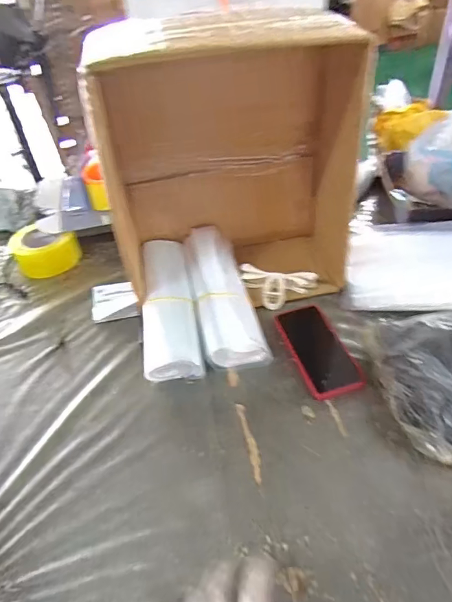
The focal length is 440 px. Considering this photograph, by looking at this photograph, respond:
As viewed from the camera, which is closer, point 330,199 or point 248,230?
point 330,199

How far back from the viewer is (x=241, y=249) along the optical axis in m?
0.841

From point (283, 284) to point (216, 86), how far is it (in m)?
0.329

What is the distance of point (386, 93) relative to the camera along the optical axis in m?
2.548

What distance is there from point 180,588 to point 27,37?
1.219 metres

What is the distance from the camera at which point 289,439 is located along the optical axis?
0.558 m

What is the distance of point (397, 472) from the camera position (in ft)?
1.702

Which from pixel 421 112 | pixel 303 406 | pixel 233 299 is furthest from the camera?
pixel 421 112

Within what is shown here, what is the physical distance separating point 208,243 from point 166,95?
0.238 m

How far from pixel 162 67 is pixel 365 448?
588mm

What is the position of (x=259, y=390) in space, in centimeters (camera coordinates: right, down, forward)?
(4.7, 12.5, 62.0)

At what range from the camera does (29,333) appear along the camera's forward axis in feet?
2.429

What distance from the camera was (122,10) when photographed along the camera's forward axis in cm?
136.9

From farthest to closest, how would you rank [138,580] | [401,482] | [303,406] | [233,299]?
[233,299], [303,406], [401,482], [138,580]

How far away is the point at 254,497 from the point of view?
20.01 inches

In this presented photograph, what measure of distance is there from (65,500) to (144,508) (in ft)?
0.321

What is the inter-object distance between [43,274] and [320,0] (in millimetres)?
1146

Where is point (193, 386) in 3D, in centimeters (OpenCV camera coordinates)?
(-4.6, 12.3, 63.7)

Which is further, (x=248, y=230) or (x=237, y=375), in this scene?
(x=248, y=230)

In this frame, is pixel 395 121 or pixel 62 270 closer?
pixel 62 270

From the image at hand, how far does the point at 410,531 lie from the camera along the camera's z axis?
471 mm

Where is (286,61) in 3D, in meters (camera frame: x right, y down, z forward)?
(0.090, -0.357, 0.655)

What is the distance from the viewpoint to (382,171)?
960 millimetres
